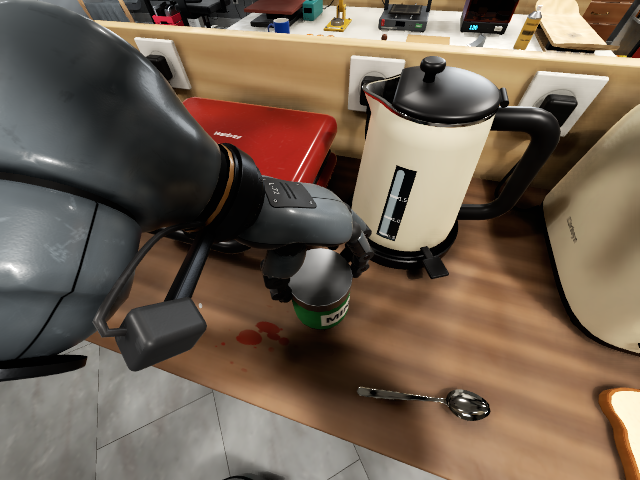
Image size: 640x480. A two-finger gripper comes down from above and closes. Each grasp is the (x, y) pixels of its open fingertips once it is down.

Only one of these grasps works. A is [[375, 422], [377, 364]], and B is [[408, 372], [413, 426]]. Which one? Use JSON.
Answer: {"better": "B", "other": "slips"}

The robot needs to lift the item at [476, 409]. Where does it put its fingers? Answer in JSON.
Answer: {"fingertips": [[429, 386], [432, 415]]}

